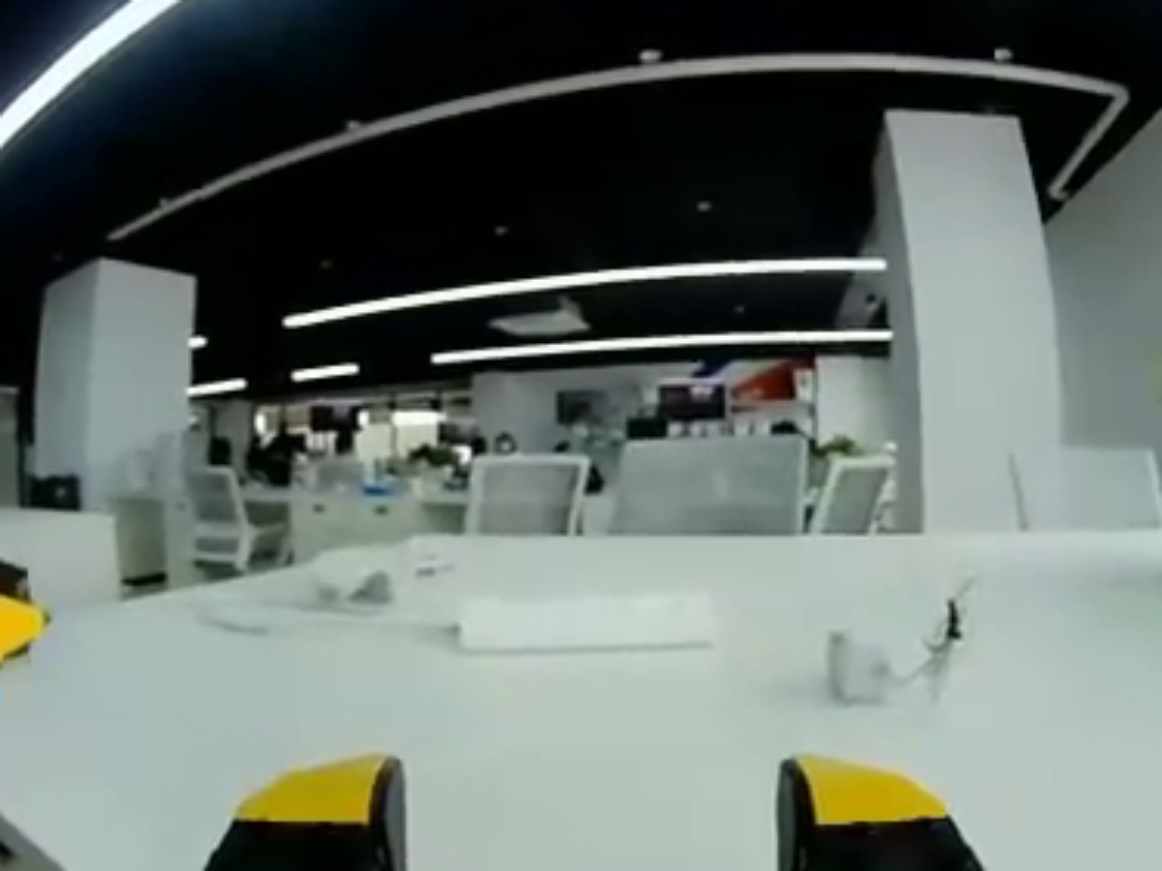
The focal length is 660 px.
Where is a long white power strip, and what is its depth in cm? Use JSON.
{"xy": [590, 627], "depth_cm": 54.1}
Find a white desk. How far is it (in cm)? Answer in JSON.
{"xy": [1092, 795], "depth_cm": 20.8}
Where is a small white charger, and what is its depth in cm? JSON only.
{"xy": [862, 664], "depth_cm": 37.6}
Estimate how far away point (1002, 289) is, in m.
2.487
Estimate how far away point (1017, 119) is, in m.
2.379
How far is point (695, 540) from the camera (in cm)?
125.8
